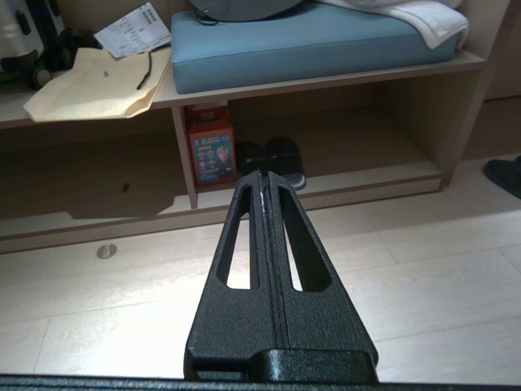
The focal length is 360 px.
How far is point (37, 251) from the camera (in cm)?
108.6
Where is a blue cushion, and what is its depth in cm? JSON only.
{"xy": [326, 39], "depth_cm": 84.1}
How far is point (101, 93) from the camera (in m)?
0.873
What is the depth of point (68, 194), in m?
1.169
